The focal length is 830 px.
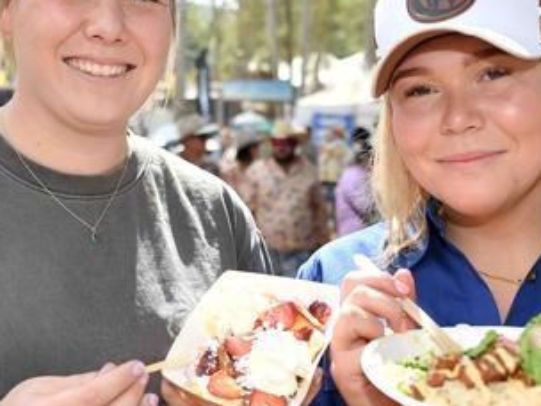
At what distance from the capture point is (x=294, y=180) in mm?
8306

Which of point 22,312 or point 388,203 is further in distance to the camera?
point 388,203

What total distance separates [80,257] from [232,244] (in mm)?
442

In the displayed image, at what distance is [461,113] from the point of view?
1.62m

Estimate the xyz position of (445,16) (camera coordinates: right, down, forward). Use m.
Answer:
(0.34, -0.36, 1.61)

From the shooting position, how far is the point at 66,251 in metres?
1.70

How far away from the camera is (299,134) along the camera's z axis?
8.54 meters

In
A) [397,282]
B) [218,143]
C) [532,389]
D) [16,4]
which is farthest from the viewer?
[218,143]

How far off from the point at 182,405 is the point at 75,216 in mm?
454

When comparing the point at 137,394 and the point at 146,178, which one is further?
the point at 146,178

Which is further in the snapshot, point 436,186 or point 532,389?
point 436,186

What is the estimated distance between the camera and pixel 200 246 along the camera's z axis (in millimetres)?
1929

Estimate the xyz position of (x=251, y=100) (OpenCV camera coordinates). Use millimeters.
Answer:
(-805, -4437, 35973)

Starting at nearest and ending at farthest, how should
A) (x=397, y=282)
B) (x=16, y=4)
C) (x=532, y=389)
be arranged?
1. (x=532, y=389)
2. (x=397, y=282)
3. (x=16, y=4)

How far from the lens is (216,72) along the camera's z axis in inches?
2792

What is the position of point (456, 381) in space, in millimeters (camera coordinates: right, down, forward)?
(297, 286, 1309)

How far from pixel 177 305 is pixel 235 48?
68979mm

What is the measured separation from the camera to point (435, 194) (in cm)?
169

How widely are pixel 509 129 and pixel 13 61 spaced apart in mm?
1115

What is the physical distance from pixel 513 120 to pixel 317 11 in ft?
184

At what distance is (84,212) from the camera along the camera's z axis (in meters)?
1.76

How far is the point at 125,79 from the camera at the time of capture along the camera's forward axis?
1784 mm

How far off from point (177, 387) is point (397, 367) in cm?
47
